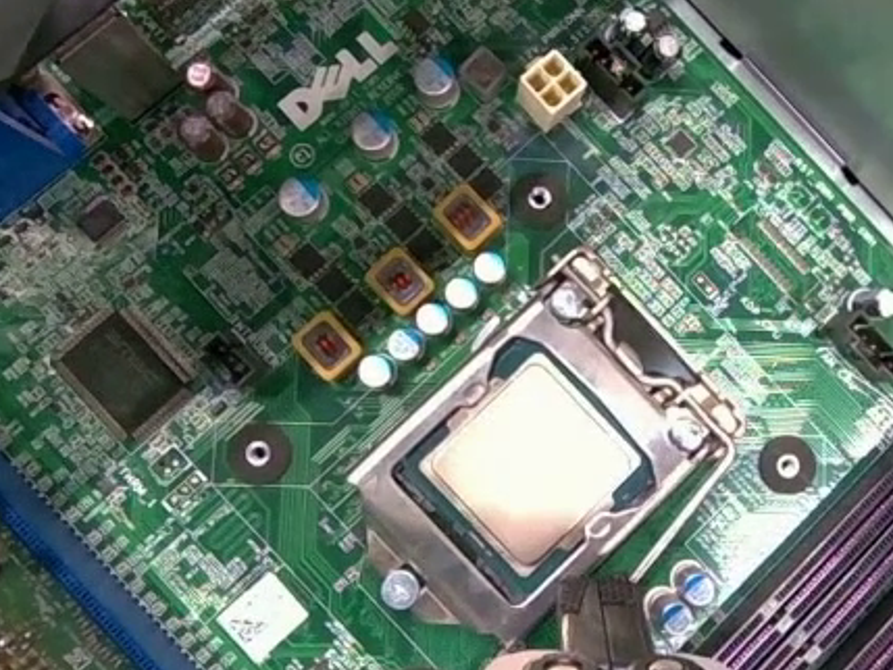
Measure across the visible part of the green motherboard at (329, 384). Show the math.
Actual size ≈ 16.2 cm
Edge pixels: (112, 573), (718, 48)
Size in the image = √((718 - 112)² + (573 - 48)²) = 802 px
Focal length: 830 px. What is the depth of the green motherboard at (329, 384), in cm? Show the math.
Depth = focal length × actual size / size in the image = 830 × 16.2 / 802 = 16.8 cm
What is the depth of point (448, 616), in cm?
15.8
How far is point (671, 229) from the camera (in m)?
0.174
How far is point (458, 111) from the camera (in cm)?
17.2
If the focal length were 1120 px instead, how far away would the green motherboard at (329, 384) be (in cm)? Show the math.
Depth = focal length × actual size / size in the image = 1120 × 16.2 / 802 = 22.6 cm
